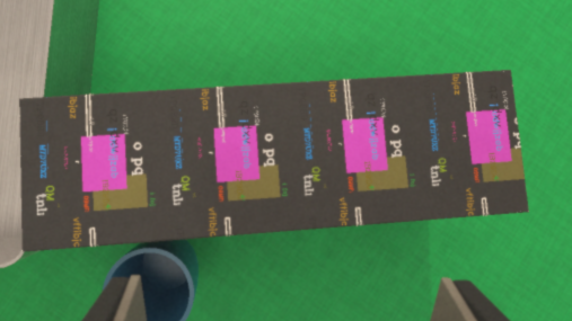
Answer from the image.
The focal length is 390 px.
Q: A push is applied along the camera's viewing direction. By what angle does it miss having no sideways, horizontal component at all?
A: 8 deg.
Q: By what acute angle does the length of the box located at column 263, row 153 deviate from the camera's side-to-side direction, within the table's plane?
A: 4 deg.
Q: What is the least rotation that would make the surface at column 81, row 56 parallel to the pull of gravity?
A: 0 deg.
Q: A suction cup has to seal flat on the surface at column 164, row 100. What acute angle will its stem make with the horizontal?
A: 90 deg.
